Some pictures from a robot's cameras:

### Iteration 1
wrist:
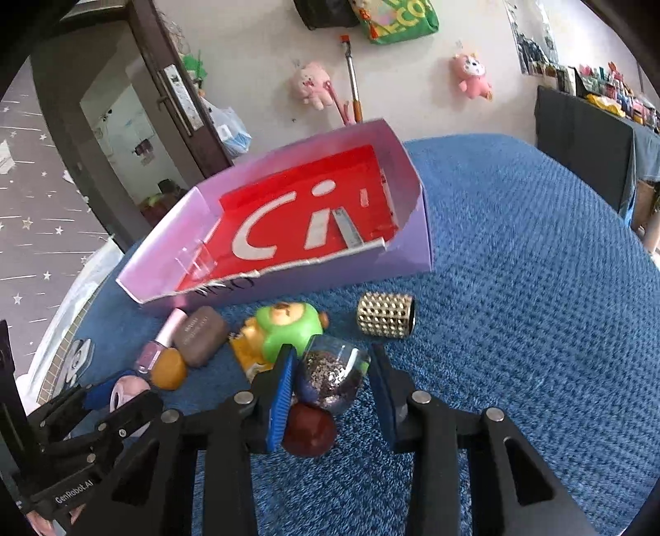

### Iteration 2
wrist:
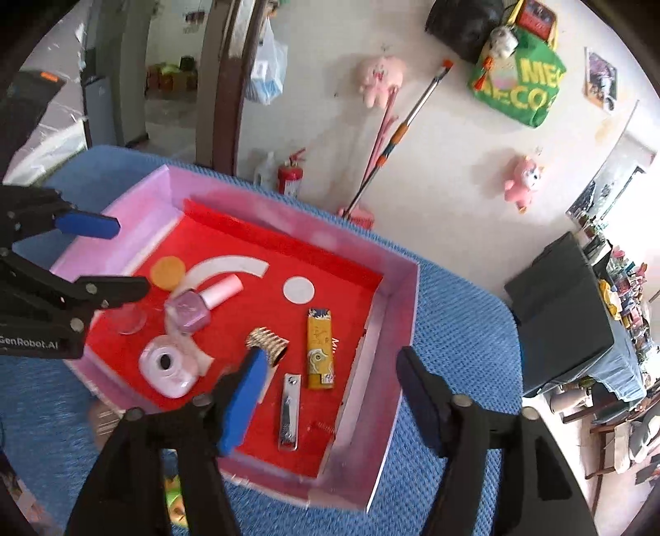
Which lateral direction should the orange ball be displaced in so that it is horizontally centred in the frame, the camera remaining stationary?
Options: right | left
right
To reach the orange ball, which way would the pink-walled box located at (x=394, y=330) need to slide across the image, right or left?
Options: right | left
left
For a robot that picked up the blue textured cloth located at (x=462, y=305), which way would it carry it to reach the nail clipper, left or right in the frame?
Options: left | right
left
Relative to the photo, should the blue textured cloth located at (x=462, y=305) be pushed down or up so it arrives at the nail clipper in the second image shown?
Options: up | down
down
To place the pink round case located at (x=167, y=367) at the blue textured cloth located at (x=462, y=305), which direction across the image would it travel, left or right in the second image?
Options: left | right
right
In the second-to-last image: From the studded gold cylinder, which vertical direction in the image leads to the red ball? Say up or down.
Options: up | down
down
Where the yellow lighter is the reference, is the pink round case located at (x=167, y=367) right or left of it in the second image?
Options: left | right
left
